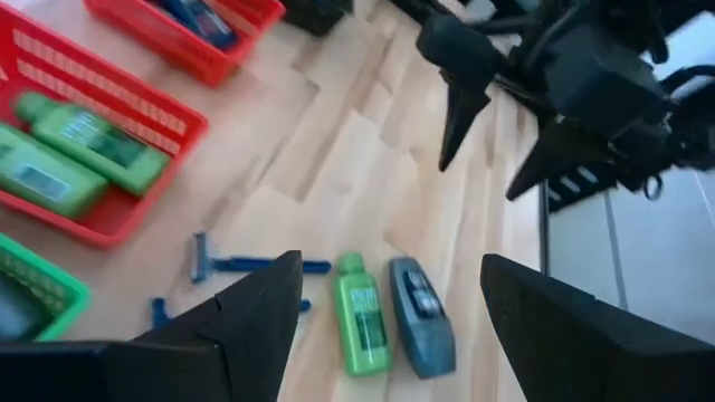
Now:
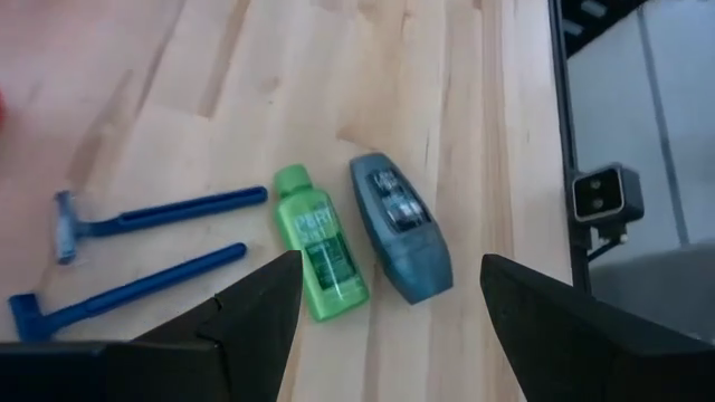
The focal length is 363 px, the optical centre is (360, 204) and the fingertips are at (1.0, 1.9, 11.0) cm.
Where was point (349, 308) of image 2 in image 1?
[374, 371]
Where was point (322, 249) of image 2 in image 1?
[366, 318]
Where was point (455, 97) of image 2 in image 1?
[466, 230]
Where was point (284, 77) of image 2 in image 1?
[354, 186]
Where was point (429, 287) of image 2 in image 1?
[437, 367]
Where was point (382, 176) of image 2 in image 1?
[414, 275]
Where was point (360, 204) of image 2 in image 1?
[394, 293]
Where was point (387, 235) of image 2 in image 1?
[413, 319]
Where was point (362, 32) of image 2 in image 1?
[409, 168]
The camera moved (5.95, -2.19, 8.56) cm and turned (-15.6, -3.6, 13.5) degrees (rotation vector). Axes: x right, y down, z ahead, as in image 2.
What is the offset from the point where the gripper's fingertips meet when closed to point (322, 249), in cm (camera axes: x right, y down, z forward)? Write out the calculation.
Same point in image 1: (366, 318)
Lens distortion: small
Corrected for the turn = (366, 318) rotated by (15.6, 3.6, -13.5) degrees = (402, 210)
Shift in x = 402 - 322 = 80 px
Pixels from centre = 402 - 360 = 42 px
Depth = (focal length × move right - pixels from centre × move ahead) / shift = (363 × 5.95 - 42 × 8.56) / 80 = (2159.85 - 359.52) / 80 = 1800.33 / 80 = 22.5 cm
Right of the camera = (x - centre x) × depth / focal length = (322 - 360) × 22.5 / 363 = -2.4 cm
Down from the camera = (y - centre y) × depth / focal length = (249 - 204) × 22.5 / 363 = 2.8 cm
From the fingertips = (right, down, depth) - fingertips = (-2.4, 2.8, 22.5) - (1.0, 1.9, 11.0) = (-3.4, 0.9, 11.5) cm
Between the fingers? no
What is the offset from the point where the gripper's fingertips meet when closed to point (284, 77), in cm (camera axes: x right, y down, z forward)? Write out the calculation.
Same point in image 1: (354, 186)
Lens distortion: small
Corrected for the turn = (354, 186) rotated by (15.6, 3.6, -13.5) degrees = (361, 83)
Shift in x = 361 - 284 = 77 px
Pixels from centre = 361 - 360 = 1 px
Depth = (focal length × move right - pixels from centre × move ahead) / shift = (363 × 5.95 - 1 × 8.56) / 77 = (2159.85 - 8.56) / 77 = 2151.29 / 77 = 27.9 cm
Right of the camera = (x - centre x) × depth / focal length = (284 - 360) × 27.9 / 363 = -5.8 cm
Down from the camera = (y - centre y) × depth / focal length = (77 - 204) × 27.9 / 363 = -9.8 cm
From the fingertips = (right, down, depth) - fingertips = (-5.8, -9.8, 27.9) - (1.0, 1.9, 11.0) = (-6.8, -11.7, 16.9) cm
Between the fingers? no
